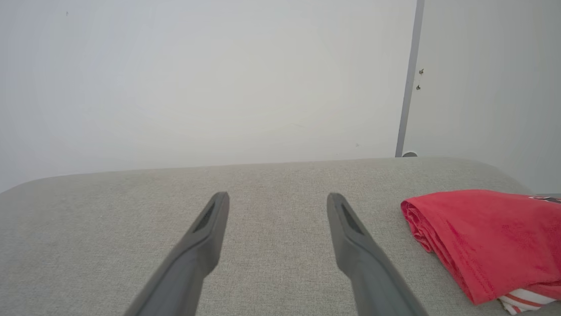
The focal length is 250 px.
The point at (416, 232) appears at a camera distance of 29 cm.
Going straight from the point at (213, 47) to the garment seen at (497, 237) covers 60 cm.
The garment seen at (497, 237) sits 24 cm from the camera.
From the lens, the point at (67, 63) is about 61 cm away.
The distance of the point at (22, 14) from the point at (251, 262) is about 79 cm.
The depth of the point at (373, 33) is 54 cm.
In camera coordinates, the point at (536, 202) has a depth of 26 cm.
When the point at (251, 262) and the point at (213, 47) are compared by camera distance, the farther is the point at (213, 47).
